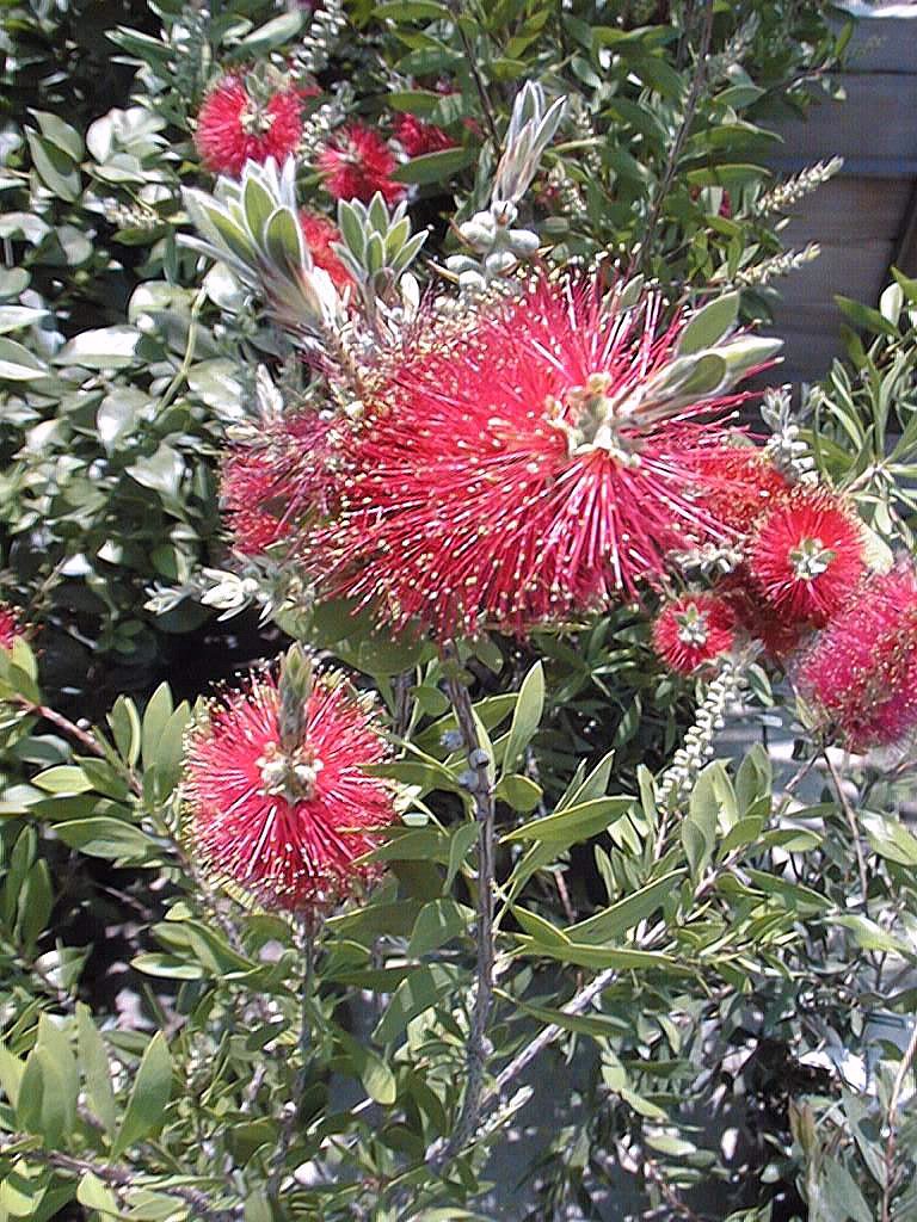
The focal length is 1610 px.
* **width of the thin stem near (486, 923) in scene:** 0.6 centimetres
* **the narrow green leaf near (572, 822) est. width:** 1.3 centimetres
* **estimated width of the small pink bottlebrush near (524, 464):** 10.1 centimetres
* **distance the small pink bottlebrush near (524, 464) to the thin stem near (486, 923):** 19.8 centimetres
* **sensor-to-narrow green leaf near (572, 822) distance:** 59.9 centimetres
